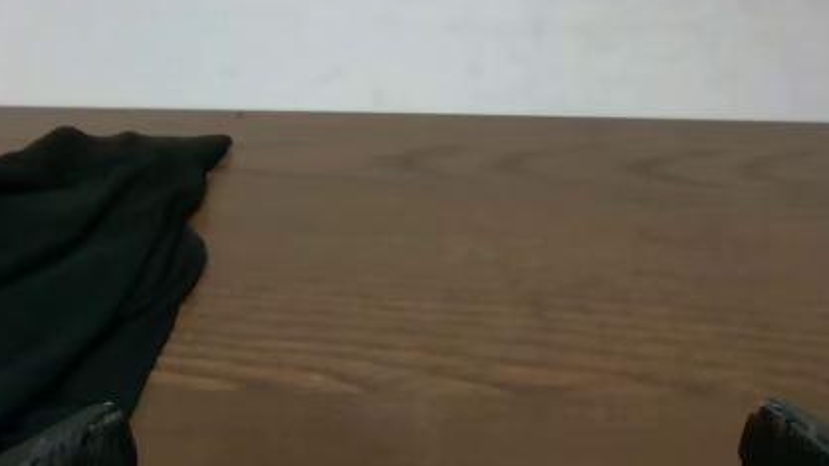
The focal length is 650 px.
Could you estimate how far the garment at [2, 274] is from the camera?
34.5 cm
Give me the side offset to the garment, measured from the fingertips.
Left: 23.7 cm
